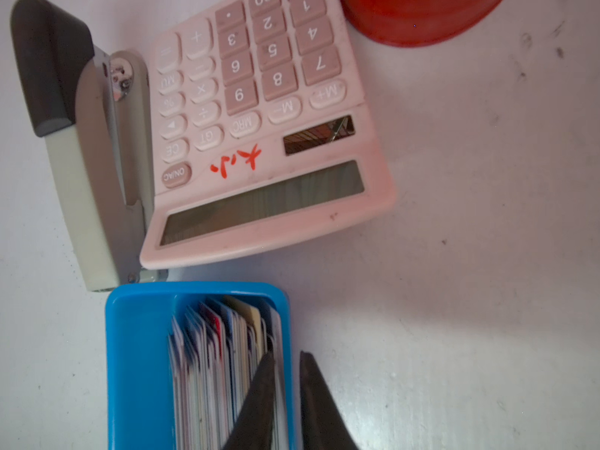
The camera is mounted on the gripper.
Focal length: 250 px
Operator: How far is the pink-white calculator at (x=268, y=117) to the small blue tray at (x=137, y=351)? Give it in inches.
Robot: 5.2 inches
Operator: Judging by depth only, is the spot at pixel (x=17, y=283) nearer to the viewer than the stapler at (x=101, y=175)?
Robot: no
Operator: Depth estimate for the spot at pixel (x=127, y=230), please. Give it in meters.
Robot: 0.139 meters
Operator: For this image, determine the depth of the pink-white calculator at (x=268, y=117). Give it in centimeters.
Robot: 12.3 centimeters
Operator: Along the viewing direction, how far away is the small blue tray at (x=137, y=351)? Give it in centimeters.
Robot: 12.5 centimeters
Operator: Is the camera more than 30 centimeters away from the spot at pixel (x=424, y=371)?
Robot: no
